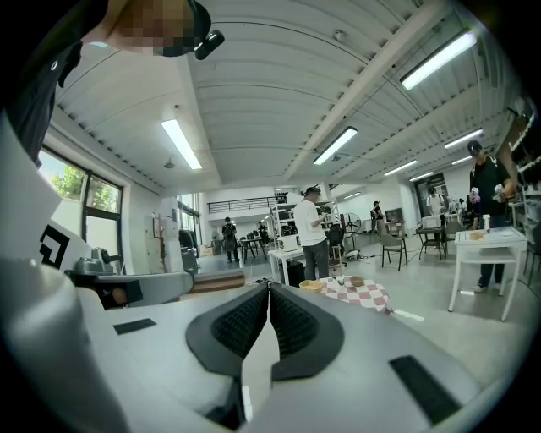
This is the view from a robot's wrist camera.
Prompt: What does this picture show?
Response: A fisheye view past a black two-jaw gripper into a bright, workshop-like room with several people and tables.

Prompt: The table at (363, 296) closer than 1 m to the lens?
Response: Yes

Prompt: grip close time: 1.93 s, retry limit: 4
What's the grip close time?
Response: The grip close time is 1.93 s.

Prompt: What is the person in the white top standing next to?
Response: They're standing next to a table with a red and white checkered cloth.

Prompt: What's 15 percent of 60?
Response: It's 9.

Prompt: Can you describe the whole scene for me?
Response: It's a large indoor space with a white ceiling, strip lights and windows on the left. Several people are standing around among tables, chairs and shelves. A gripper with dark ridged jaws fills the lower foreground, and someone's blurred face is at the top left.

Prompt: How far away does pixel (313, 273) sit from the point where this was shot? No need to be exact.
Response: 2.0 m

Prompt: What depth would a depth sensor at the camera report for pixel (374, 270)? No need to be exact.
Response: 2.3 m

